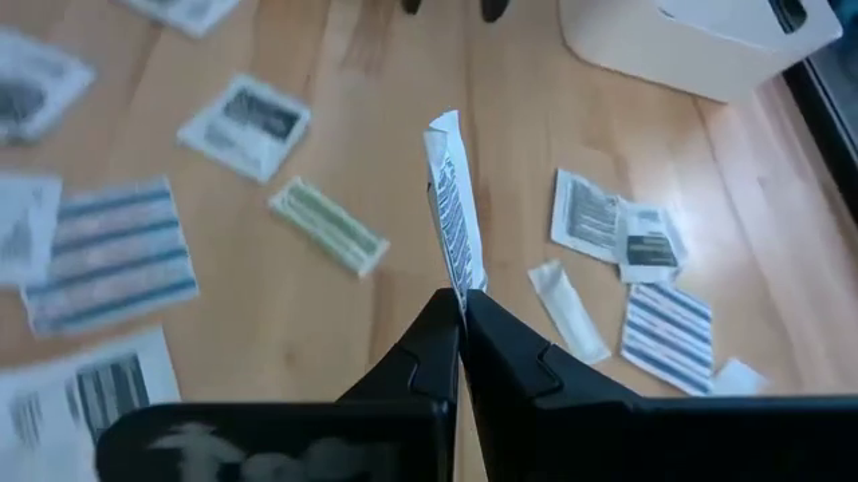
What size is the thin green-striped packet located at (299, 202) along its longest edge (millimeters)?
Answer: approx. 61 millimetres
Is the thin green-striped packet located at (299, 202) small enough across to fit a 50 millimetres opening? Reply YES or NO.
Answer: YES
I want to know how far the thin green-striped packet located at (299, 202) is from the camera. Give it in millimeters.
Answer: approx. 222 millimetres
The blue-striped strip located at (102, 272) is how far from the camera (millimeters)?
Answer: approx. 181 millimetres
